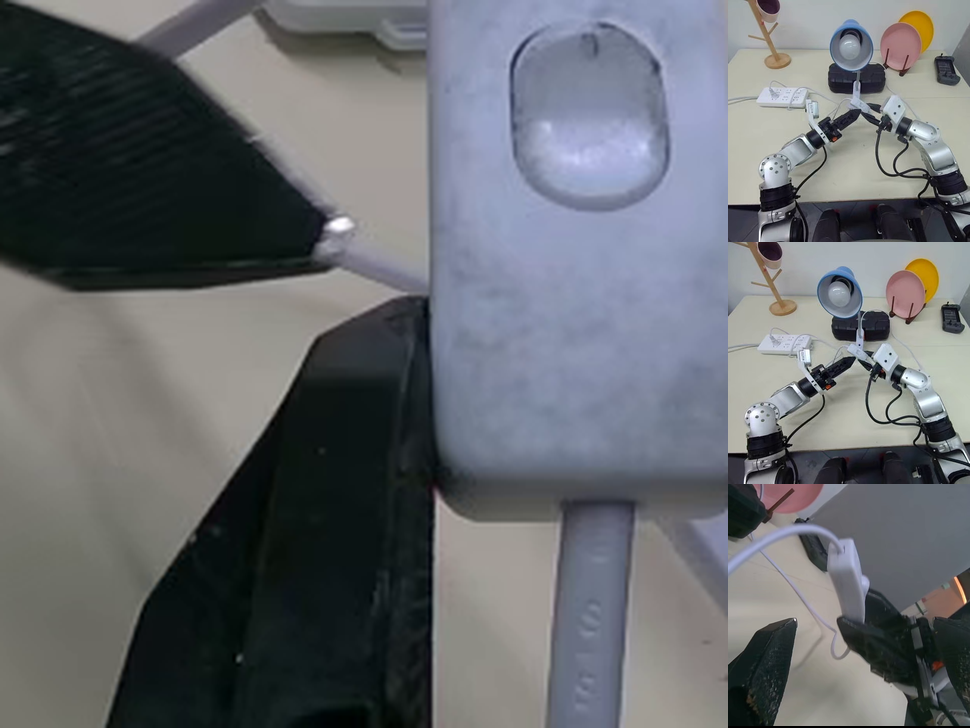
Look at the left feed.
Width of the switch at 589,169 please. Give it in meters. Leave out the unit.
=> 0.012
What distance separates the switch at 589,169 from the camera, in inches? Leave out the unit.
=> 3.7
